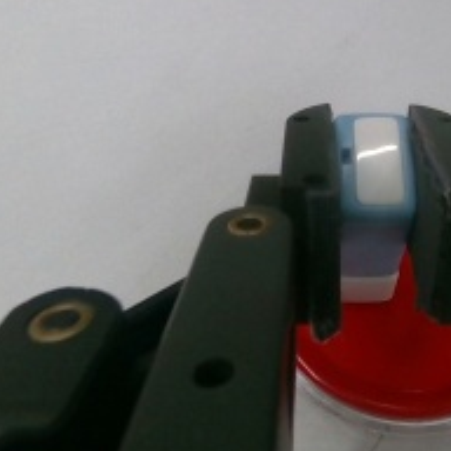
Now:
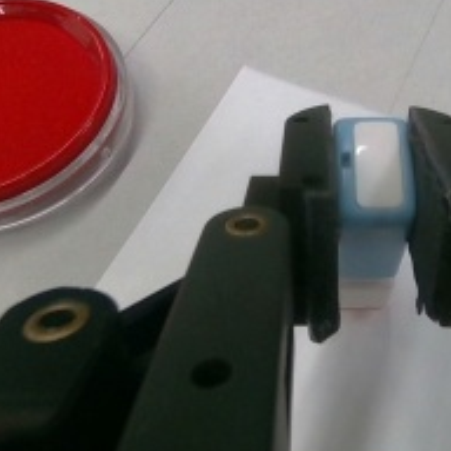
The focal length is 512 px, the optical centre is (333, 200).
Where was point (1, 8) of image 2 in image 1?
hidden
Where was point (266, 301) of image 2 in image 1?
on the gripper
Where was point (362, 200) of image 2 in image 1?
moved
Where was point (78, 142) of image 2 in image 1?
out of view
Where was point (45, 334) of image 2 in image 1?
on the gripper
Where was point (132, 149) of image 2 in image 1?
out of view
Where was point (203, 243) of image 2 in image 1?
on the gripper
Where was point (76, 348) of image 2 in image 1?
on the gripper
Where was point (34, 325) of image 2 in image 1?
on the gripper
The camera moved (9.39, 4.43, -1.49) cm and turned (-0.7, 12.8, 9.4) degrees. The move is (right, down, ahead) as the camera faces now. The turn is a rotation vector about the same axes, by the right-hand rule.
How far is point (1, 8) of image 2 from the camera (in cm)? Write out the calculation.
In image 1: hidden, so can't triangulate
Estimated depth ~ 16.2 cm
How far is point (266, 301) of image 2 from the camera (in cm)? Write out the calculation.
In image 1: it moves with the camera, so can't triangulate
Estimated depth ~ 6.4 cm
